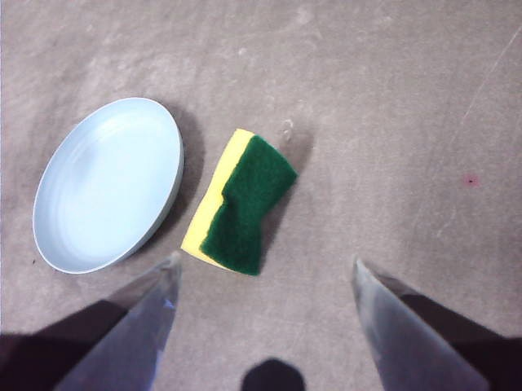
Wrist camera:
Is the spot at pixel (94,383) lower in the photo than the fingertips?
yes
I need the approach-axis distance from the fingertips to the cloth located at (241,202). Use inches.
5.8
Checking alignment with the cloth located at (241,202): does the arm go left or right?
left
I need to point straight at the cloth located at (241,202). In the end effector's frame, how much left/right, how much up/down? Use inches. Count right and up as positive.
(-0.8, -1.4)
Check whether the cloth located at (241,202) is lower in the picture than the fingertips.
no
